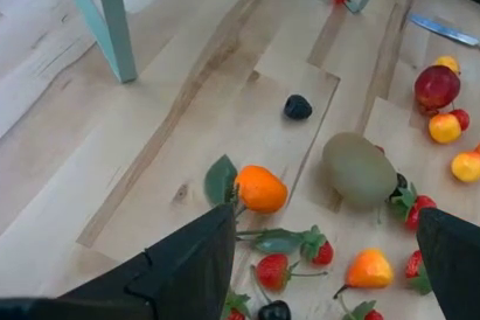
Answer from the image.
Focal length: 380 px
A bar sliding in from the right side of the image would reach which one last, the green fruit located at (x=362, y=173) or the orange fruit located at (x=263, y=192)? the orange fruit
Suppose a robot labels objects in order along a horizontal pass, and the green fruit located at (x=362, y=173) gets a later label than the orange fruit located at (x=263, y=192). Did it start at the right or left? left
